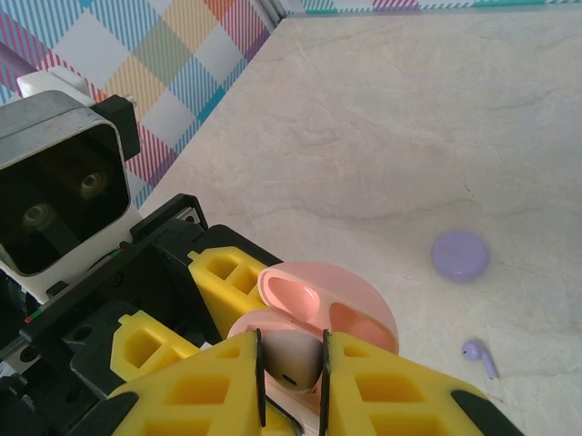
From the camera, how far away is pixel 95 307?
0.424ft

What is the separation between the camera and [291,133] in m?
0.56

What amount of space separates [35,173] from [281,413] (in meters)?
0.10

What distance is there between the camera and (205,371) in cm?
7.0

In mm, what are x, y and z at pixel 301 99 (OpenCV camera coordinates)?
(24, -198, 588)

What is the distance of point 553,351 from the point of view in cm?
27.8

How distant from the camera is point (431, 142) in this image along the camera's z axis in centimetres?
42.4

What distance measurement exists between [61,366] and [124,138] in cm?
8.4

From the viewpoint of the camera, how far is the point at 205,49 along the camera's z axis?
72.5 cm

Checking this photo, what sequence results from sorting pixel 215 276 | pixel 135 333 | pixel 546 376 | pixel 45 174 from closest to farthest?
pixel 45 174, pixel 135 333, pixel 215 276, pixel 546 376

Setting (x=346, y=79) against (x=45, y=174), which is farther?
(x=346, y=79)

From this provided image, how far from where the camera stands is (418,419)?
5.6 centimetres

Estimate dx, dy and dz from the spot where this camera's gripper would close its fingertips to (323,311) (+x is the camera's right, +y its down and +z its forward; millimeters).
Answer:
(10, -7, 15)

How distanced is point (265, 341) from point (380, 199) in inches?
13.82

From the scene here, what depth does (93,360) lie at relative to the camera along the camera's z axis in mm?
109

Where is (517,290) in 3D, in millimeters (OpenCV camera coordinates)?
(202, 62, 309)

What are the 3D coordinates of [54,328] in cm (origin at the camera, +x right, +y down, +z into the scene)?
(-7.8, 3.7, 11.9)

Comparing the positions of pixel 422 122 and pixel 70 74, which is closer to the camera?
pixel 70 74

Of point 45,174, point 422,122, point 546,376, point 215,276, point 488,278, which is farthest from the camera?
point 422,122

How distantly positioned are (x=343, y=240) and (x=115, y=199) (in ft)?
1.07

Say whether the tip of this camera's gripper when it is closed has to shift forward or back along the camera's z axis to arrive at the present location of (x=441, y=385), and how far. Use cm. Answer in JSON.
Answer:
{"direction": "back", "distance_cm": 2.9}

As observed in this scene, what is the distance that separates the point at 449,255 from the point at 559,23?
12.61 inches

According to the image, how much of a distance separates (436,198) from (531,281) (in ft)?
0.40

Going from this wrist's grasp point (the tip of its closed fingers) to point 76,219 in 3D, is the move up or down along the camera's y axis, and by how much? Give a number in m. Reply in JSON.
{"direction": "up", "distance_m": 0.035}

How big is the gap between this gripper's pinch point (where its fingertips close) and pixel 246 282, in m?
0.05

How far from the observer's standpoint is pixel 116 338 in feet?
0.37

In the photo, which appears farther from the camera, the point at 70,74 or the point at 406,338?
the point at 406,338
